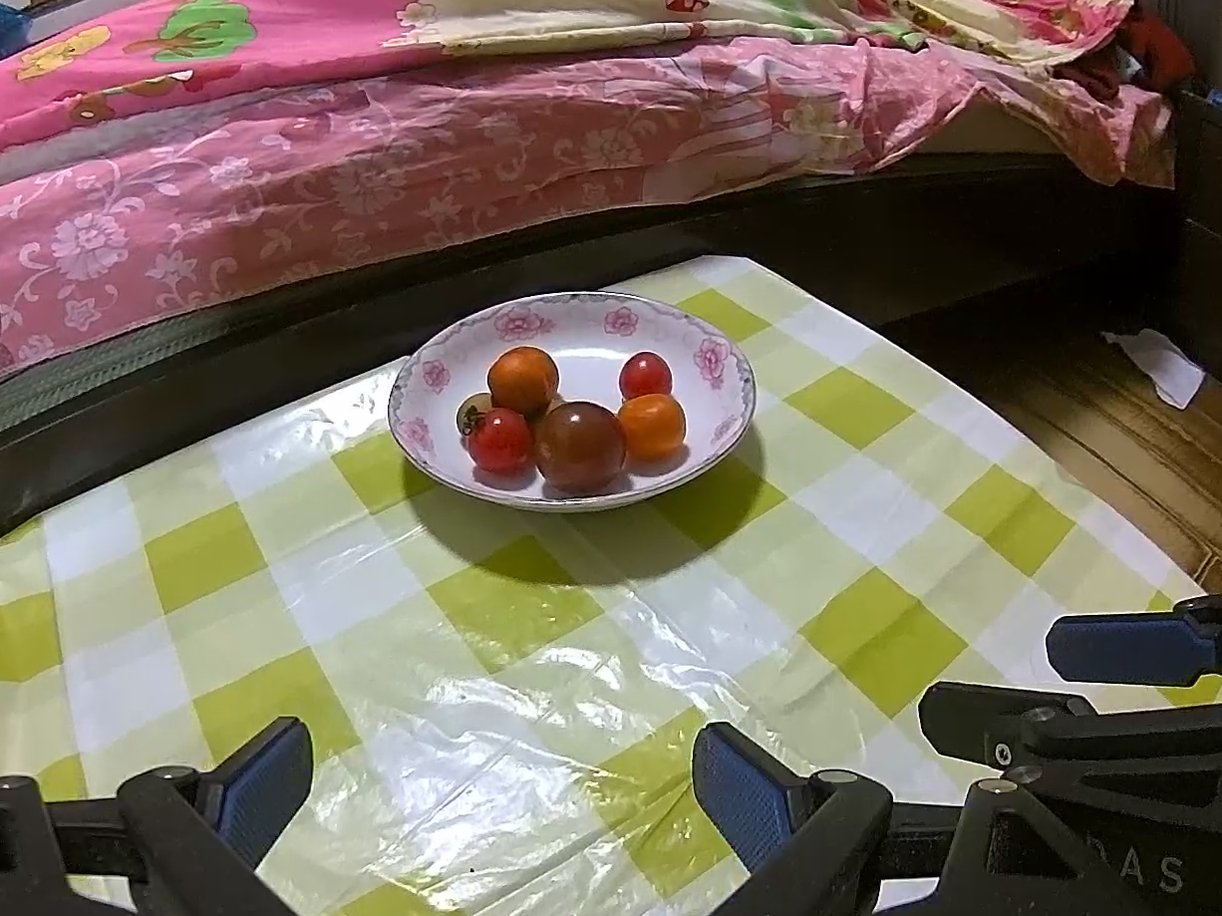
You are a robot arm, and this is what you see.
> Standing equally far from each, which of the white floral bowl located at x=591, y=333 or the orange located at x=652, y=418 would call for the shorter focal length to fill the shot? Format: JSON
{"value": "the white floral bowl"}
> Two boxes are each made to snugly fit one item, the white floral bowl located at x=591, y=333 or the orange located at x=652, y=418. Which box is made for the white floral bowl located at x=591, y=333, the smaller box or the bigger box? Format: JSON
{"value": "the bigger box"}
